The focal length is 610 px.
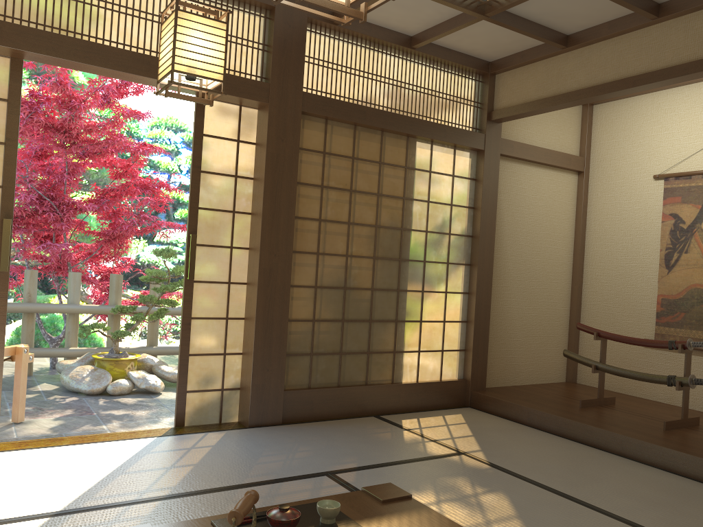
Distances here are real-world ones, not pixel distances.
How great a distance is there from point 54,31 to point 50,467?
2.45 m

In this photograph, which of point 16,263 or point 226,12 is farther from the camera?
point 16,263

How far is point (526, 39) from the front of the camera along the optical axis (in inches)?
187

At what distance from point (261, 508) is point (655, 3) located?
393 cm

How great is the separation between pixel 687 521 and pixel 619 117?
399cm

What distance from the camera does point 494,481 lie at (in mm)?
3372

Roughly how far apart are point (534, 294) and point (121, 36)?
411 cm

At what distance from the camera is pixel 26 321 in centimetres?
588

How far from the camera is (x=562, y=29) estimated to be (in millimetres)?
4502

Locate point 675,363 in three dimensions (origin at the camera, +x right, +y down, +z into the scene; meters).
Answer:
(2.78, 0.85, 5.21)

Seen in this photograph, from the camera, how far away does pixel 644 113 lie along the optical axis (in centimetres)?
558

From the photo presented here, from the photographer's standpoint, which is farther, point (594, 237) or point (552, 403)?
point (594, 237)

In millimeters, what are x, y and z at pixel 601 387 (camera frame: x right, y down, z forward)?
(2046, 1013, 4978)

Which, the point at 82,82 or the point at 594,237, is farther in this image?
the point at 82,82

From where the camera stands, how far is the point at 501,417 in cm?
491

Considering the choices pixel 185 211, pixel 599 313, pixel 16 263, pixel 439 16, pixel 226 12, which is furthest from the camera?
pixel 185 211

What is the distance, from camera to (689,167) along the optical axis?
5.21 meters

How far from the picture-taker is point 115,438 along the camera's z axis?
376cm

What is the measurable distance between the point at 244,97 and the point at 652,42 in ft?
9.09

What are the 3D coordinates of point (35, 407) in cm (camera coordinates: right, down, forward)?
(-245, 112, 473)

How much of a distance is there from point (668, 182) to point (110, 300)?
5.48 m

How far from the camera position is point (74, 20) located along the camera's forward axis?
3595 millimetres

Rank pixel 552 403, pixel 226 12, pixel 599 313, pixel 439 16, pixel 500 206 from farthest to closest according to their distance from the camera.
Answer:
pixel 599 313
pixel 500 206
pixel 552 403
pixel 439 16
pixel 226 12
